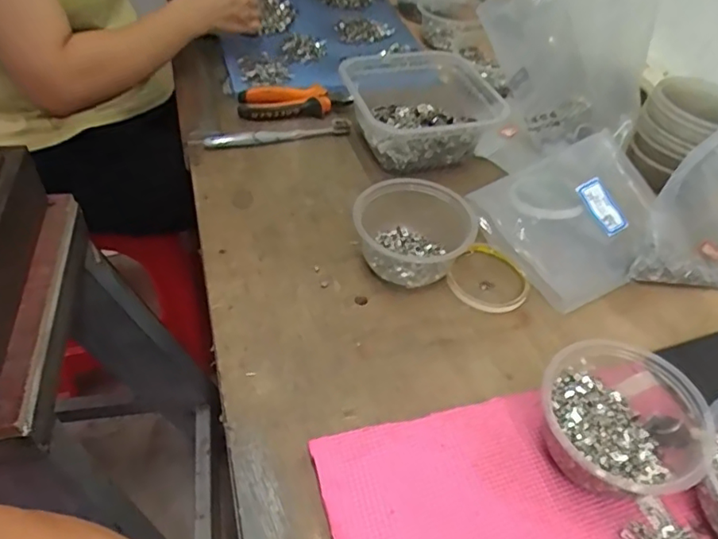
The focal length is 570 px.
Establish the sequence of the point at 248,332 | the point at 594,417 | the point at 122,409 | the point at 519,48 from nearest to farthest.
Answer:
the point at 594,417 < the point at 248,332 < the point at 519,48 < the point at 122,409

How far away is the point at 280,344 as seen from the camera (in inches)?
19.46

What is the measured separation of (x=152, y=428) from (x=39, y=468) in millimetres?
665

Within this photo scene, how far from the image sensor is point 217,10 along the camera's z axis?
0.725 metres

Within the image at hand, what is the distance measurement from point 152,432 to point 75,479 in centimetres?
64.6

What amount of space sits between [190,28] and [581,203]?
541 millimetres

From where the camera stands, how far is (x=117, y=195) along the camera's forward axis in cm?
89.1

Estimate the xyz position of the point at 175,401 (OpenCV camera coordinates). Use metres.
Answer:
(-0.333, 0.238, 1.025)

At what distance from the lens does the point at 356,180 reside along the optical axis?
66.0cm

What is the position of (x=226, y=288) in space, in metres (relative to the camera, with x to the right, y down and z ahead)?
(-0.123, 0.018, 0.527)

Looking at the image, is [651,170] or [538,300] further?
[651,170]

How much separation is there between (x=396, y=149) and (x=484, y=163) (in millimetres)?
109

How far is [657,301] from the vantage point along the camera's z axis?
566mm

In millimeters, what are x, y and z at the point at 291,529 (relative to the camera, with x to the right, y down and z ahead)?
(-47, 180, 392)

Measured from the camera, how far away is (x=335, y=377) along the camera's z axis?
1.554 feet

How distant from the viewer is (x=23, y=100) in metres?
0.787

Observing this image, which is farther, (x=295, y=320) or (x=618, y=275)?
(x=618, y=275)

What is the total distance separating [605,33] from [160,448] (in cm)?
108.2

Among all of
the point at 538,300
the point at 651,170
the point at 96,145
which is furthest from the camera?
the point at 96,145

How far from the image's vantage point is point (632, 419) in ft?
1.423

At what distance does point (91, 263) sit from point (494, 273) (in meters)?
0.473

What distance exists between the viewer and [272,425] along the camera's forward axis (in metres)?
0.440

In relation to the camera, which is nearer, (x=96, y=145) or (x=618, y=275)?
(x=618, y=275)
